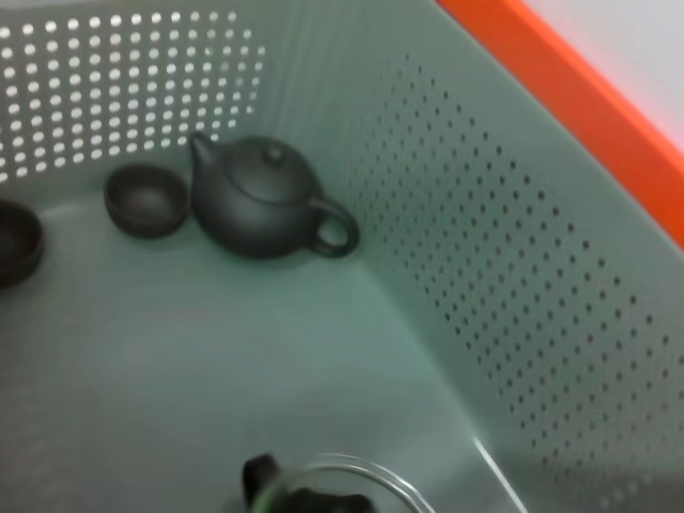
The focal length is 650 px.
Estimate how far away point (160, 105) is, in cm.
37.7
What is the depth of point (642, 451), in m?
0.30
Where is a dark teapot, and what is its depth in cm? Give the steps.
Pixel: (262, 205)
Edges: (274, 139), (274, 257)
Apparent span = 257 - 139 = 118 px
True span: about 7.3 cm
Depth = focal length * true span / apparent span = 650 * 7.3 / 118 = 40.2 cm
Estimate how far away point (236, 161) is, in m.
0.38
